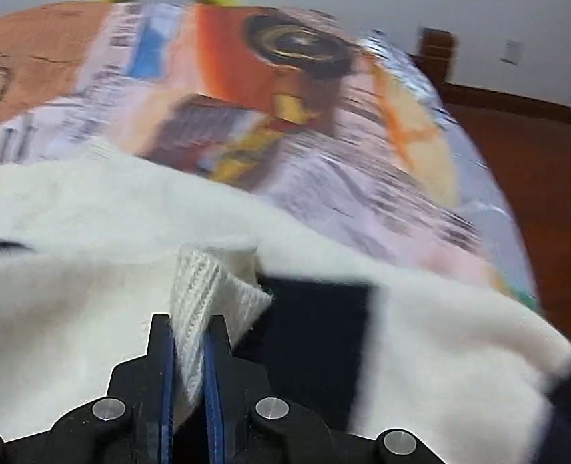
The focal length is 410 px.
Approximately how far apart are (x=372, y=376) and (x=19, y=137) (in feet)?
1.111

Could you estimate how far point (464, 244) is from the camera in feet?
0.583

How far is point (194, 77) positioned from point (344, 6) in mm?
997

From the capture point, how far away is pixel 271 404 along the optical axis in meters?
0.080

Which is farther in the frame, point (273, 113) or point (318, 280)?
point (273, 113)

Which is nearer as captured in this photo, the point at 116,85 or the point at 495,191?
the point at 116,85

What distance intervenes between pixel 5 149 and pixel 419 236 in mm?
335

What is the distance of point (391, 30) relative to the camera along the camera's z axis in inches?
50.33

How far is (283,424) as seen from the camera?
7.5cm

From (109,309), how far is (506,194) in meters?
1.297

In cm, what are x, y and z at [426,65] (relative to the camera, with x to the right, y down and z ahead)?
(28.4, -30.6, 71.4)

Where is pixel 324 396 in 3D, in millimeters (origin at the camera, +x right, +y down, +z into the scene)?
(16, 56, 136)

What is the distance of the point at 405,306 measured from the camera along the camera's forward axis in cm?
16.2

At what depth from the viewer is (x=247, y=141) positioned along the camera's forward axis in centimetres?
24.6

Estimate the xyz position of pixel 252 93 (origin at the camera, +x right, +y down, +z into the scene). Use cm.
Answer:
(-3.1, -14.9, 42.7)

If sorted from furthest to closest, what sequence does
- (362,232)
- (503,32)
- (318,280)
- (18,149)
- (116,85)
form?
(503,32)
(116,85)
(18,149)
(362,232)
(318,280)

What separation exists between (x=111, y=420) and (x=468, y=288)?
147 mm

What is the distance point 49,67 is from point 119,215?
14.96 inches

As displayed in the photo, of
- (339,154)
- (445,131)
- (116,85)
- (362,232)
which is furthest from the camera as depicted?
(445,131)

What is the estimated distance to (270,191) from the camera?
0.222 m

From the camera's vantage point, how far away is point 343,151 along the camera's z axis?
233 mm

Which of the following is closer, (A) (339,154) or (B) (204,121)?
(A) (339,154)

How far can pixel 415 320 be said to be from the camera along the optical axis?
16.1 centimetres
